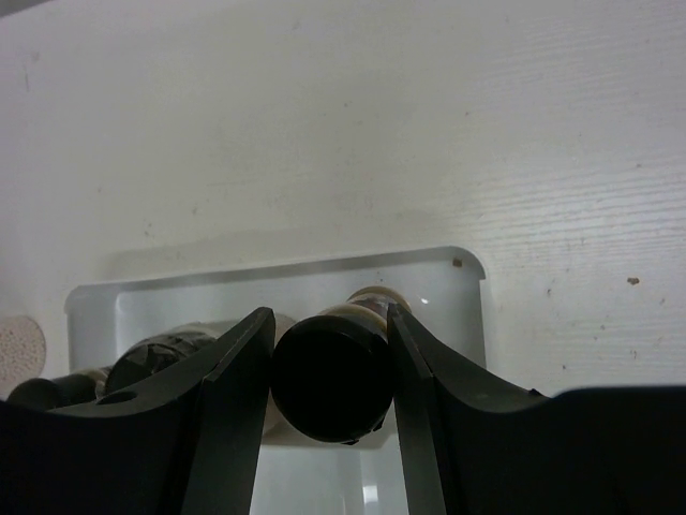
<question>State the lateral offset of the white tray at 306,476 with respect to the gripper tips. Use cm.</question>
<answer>Looks like 2 centimetres to the left.</answer>
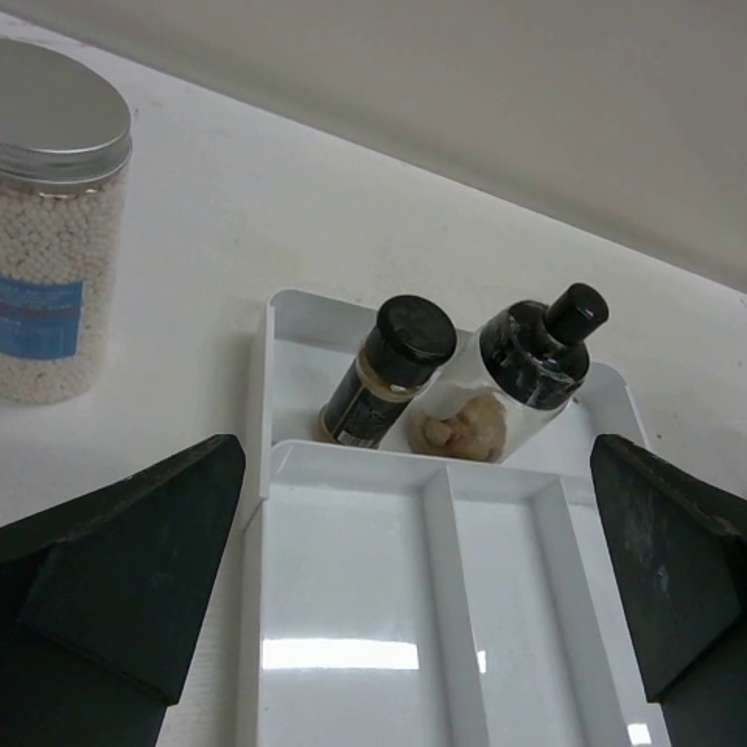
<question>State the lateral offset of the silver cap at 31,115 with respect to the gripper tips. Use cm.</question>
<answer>Looks like 13 centimetres to the left.</answer>
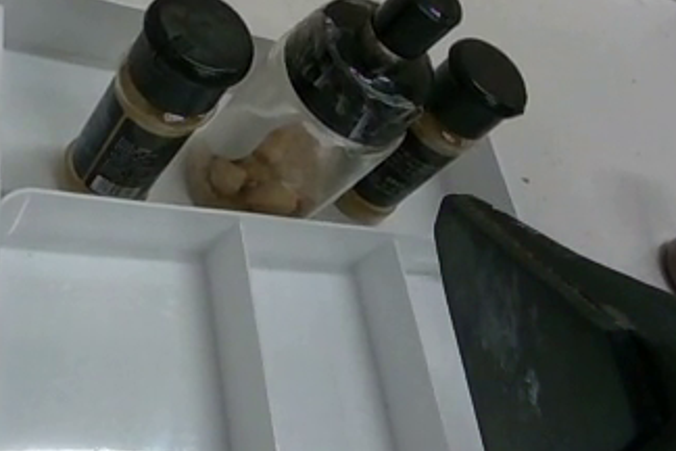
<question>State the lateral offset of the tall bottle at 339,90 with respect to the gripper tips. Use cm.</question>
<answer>Looks like 5 centimetres to the right.</answer>
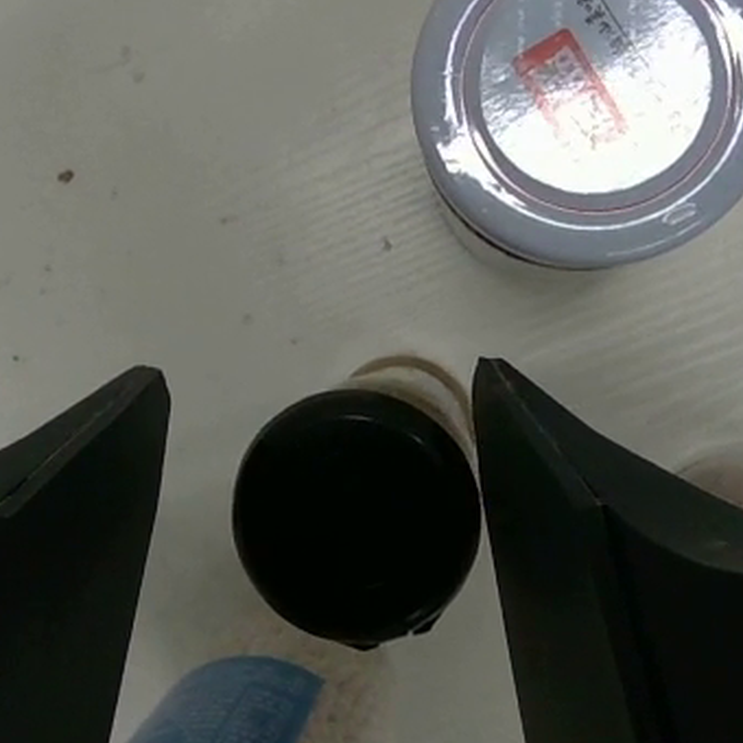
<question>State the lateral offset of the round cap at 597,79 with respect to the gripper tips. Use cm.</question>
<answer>Looks like 5 centimetres to the right.</answer>
